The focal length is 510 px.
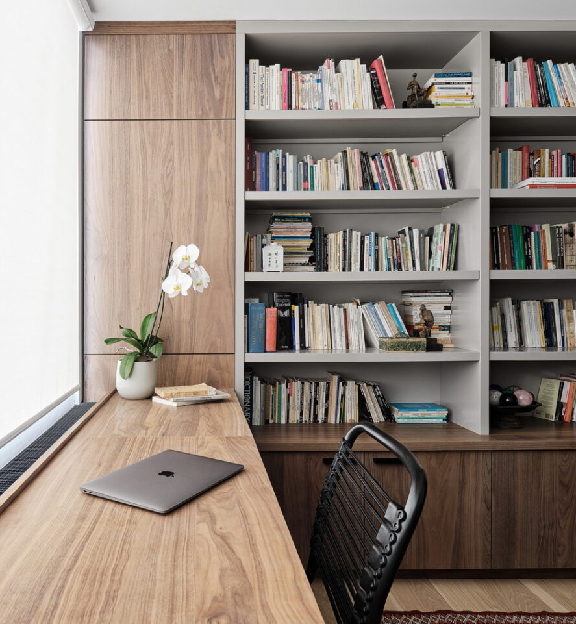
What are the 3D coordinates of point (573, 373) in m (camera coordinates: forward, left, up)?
(2.73, -1.51, -0.32)

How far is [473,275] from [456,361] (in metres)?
0.46

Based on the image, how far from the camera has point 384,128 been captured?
99.2 inches

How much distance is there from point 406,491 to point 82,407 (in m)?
1.45

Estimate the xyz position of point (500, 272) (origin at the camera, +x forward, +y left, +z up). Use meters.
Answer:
(2.36, -0.98, 0.18)

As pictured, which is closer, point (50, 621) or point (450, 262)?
point (50, 621)

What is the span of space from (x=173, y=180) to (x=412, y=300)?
1.30 meters

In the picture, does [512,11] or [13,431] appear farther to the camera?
[512,11]

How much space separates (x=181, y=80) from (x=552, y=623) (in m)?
2.72

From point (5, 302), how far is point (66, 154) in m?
0.93

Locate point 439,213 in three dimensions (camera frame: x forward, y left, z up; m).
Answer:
(2.73, -0.81, 0.52)

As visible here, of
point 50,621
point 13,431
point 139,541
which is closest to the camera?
point 50,621

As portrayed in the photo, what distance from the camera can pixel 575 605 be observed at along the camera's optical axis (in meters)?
2.08

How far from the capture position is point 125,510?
107cm

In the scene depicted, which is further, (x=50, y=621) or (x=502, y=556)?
(x=502, y=556)

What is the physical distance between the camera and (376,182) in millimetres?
2464

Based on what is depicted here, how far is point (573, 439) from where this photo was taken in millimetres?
2252

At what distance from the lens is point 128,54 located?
2362 mm

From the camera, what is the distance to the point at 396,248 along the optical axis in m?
2.52

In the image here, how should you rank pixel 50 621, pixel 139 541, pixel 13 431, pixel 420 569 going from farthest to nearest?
1. pixel 420 569
2. pixel 13 431
3. pixel 139 541
4. pixel 50 621

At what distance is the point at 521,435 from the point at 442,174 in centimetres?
127

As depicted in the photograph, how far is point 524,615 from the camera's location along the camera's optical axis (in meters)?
2.00

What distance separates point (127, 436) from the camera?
162 cm
